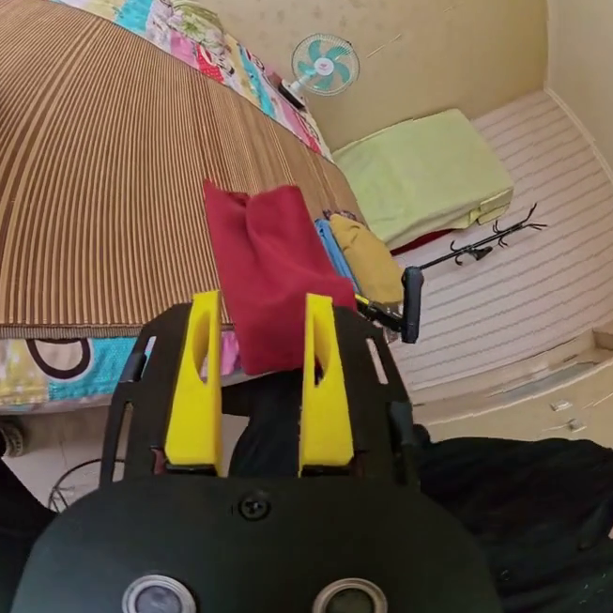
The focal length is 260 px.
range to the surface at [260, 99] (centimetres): 91.2
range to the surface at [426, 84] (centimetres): 158.9
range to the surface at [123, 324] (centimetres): 25.0
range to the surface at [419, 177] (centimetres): 195.6
